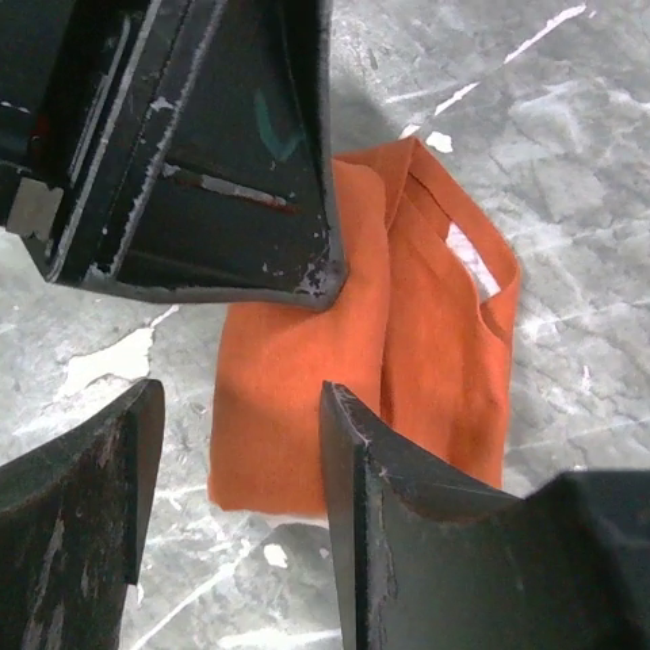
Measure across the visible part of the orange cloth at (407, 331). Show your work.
Actual span ≈ 8.5 cm
Opposite edges: (226, 317), (511, 339)
Span in pixels = √((511 − 226)² + (339 − 317)²) = 286 px
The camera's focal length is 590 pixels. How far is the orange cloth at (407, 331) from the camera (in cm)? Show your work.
Depth = focal length × actual span ÷ span in pixels = 590 × 8.5 ÷ 286 = 17.5 cm
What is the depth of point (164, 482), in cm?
19.3
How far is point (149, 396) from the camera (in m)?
0.143
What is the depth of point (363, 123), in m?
0.195
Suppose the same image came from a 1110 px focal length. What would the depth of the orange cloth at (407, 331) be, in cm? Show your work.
Depth = focal length × actual span ÷ span in pixels = 1110 × 8.5 ÷ 286 = 33.0 cm
